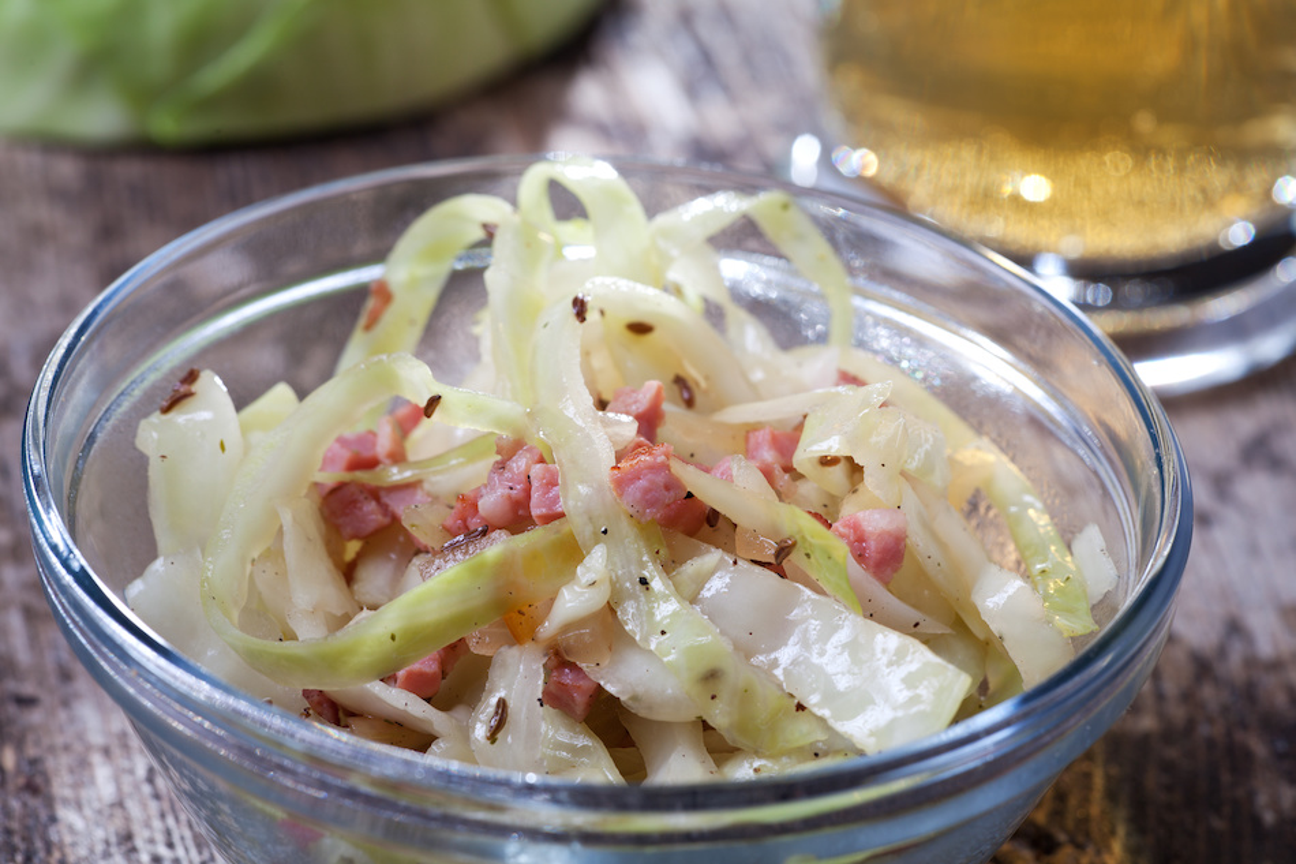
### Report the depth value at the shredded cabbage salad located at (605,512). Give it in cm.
I'd estimate 21.7cm.

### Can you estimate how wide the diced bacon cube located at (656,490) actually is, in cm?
It measures about 0.9cm.

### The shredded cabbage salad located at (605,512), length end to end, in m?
Looks like 0.112m.

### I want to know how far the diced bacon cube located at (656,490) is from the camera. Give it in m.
Roughly 0.219m from the viewpoint.

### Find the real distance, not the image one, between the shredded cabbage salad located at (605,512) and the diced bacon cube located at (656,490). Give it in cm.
Roughly 0.6cm in a straight line.

